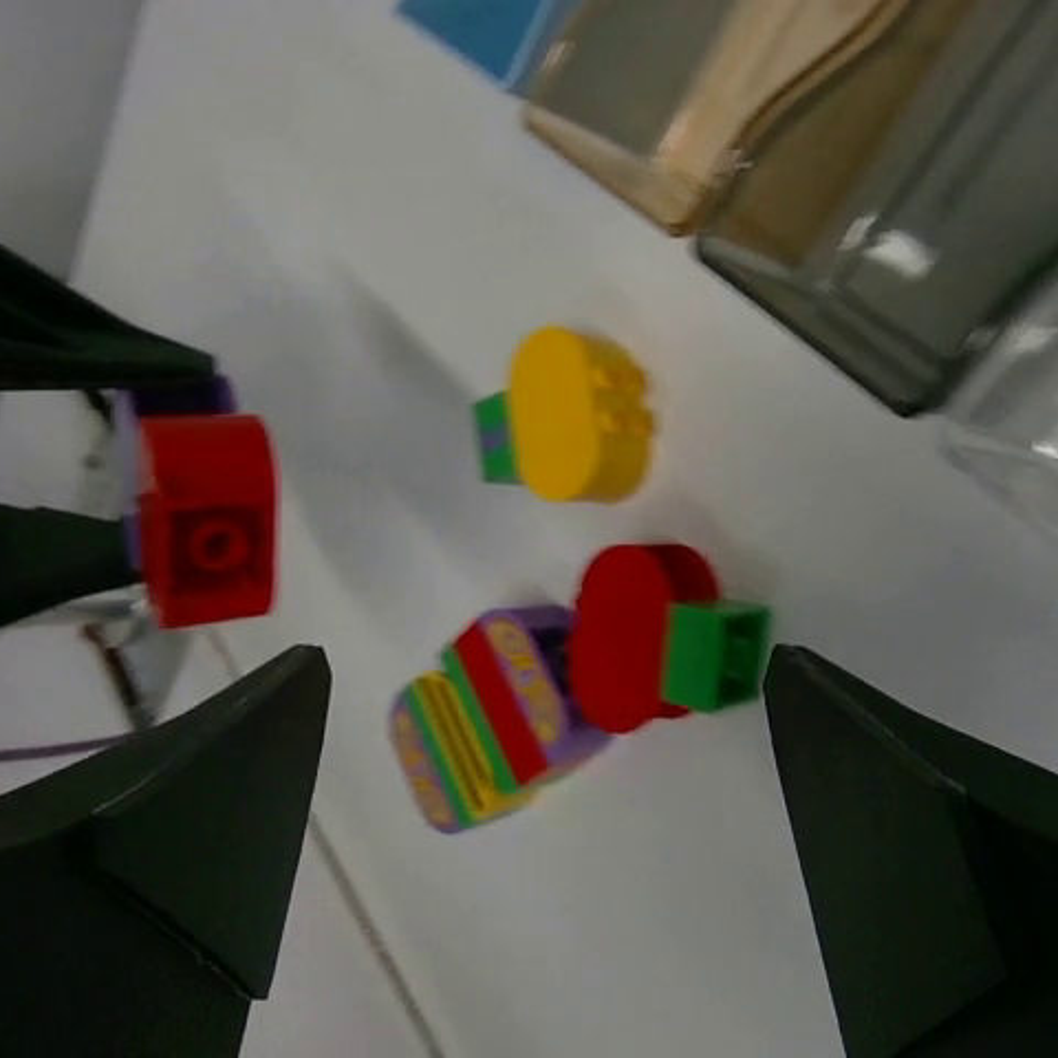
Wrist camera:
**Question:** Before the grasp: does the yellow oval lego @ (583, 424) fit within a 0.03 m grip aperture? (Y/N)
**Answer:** N

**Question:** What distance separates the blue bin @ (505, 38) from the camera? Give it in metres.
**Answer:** I'd estimate 0.264 m.

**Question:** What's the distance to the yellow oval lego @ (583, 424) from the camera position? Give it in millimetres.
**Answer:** Close to 296 mm.

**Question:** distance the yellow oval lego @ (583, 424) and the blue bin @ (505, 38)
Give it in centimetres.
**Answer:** Just about 12.2 cm.

